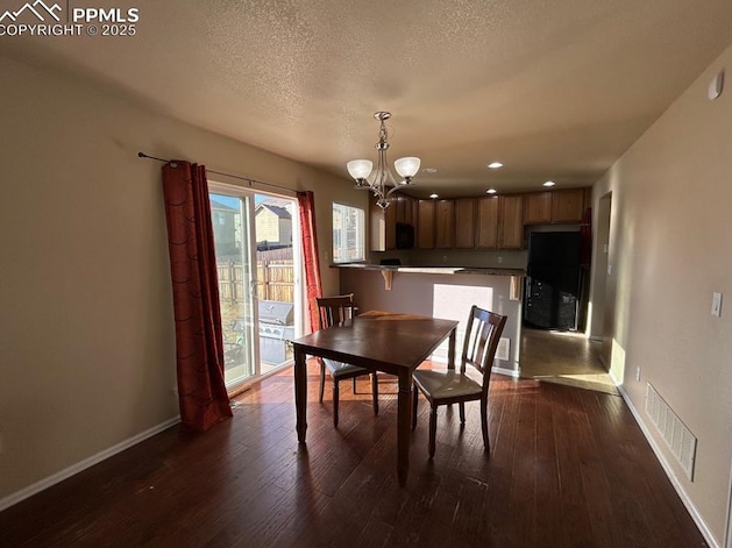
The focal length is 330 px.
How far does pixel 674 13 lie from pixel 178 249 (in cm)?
294

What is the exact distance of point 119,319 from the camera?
2.18 m

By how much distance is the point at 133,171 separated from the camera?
7.29 ft

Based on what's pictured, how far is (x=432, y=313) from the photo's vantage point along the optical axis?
12.9 ft

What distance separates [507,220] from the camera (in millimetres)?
5848

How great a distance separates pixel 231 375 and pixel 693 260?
3.55m

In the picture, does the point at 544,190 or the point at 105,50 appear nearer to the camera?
the point at 105,50

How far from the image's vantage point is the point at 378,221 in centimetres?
517

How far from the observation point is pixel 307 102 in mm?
2171

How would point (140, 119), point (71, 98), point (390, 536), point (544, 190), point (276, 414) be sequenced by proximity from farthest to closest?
point (544, 190), point (276, 414), point (140, 119), point (71, 98), point (390, 536)

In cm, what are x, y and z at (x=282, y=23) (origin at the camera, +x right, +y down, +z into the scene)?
(-36, -108, 141)

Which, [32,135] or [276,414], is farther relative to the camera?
[276,414]

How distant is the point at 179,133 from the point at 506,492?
3254 mm

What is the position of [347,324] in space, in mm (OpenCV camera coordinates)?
(-157, 421, 2771)

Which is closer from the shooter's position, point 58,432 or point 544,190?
point 58,432

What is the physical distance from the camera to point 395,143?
304 centimetres

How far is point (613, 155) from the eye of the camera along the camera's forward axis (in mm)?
3385

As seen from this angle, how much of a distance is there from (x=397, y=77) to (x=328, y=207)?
250 cm

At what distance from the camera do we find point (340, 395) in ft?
10.2

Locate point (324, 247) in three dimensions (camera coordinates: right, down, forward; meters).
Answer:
(-0.53, -0.34, 4.16)

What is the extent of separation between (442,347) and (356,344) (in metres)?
2.10

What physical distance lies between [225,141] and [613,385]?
4.31 m

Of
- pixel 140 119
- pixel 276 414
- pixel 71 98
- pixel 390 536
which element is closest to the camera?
pixel 390 536
